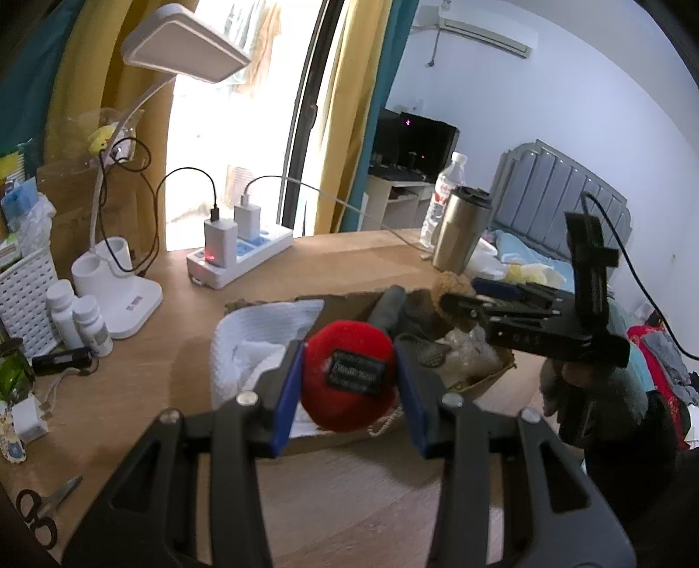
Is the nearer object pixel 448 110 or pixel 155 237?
pixel 155 237

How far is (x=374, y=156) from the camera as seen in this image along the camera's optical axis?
62.87 inches

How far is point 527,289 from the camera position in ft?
0.748

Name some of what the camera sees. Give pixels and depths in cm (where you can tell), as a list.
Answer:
- cardboard box (485,382): 20.4 cm
- red plush ball (350,376): 10.3 cm
- white basket (26,293)
- white lamp (131,302): 24.4 cm

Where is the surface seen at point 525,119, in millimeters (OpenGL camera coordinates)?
(1423, 1300, -1485)

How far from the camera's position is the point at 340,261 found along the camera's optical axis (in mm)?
463

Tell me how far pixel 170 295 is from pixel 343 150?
86.7 cm

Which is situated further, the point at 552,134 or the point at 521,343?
the point at 552,134

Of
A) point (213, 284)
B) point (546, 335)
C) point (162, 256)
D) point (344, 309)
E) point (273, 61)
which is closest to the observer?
point (546, 335)

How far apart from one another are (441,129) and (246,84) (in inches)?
51.83

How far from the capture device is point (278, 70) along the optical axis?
3.763 ft

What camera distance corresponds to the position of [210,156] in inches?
58.59

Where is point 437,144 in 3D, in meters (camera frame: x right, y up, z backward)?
(0.630, 0.971, -1.633)

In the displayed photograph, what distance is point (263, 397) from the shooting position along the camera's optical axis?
79mm

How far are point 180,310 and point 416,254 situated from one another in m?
0.447

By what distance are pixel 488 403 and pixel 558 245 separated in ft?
7.566

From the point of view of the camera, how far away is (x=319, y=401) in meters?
0.102

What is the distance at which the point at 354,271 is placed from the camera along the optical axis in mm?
442
